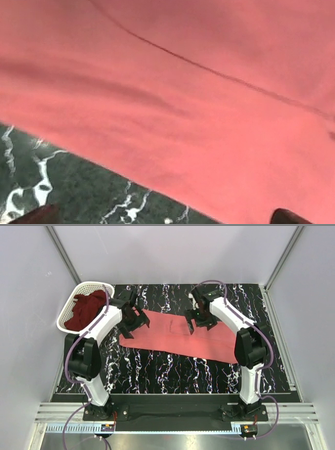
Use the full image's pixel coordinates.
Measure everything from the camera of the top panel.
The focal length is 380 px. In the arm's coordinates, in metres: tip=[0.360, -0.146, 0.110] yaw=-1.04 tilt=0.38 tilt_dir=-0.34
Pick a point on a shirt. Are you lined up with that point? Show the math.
Shirt: at (227, 58)
Where the gripper would land: (118, 107)
Gap right in the picture ≈ 0.066 m
Gap up in the picture ≈ 0.024 m
Picture right, in the arm's axes = (cos(yaw), sin(yaw)) = (cos(-1.04), sin(-1.04)) = (0.506, -0.862)
Picture up, in the arm's axes = (-sin(yaw), cos(yaw)) = (0.862, 0.506)
Move = gap right · picture right + gap up · picture up = 0.066 · (0.506, -0.862) + 0.024 · (0.862, 0.506) = (0.054, -0.045) m
Target = tip + move = (0.360, -0.146) + (0.054, -0.045) = (0.414, -0.191) m
Distance to move = √(0.054² + (-0.045)²) = 0.070 m
Lined up (within 0.02 m)? 0.070 ≥ 0.02, so no
